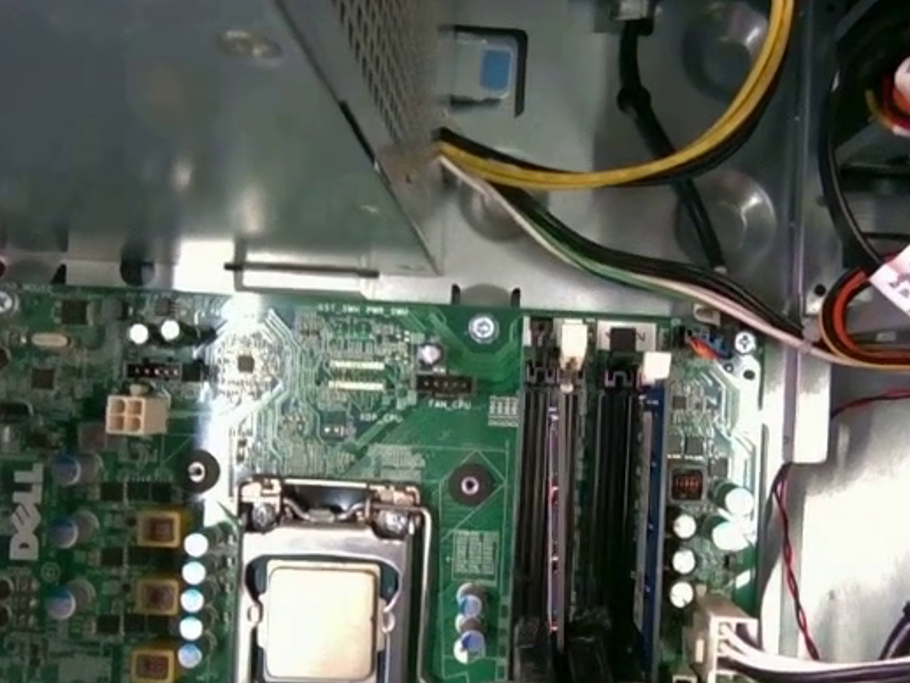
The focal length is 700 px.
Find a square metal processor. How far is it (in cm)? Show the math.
Pixel: (317, 634)
Endpoints: (262, 621), (378, 625)
Apparent span = √((378 − 262)² + (625 − 621)²) = 116 px
Actual span ≈ 3.1 cm
Distance from the camera = focal length × actual span / apparent span = 700 × 3.1 / 116 = 18.7 cm
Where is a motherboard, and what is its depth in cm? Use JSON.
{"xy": [255, 515], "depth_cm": 18.9}
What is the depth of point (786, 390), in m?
0.203
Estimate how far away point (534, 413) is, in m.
0.183
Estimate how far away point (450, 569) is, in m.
0.192
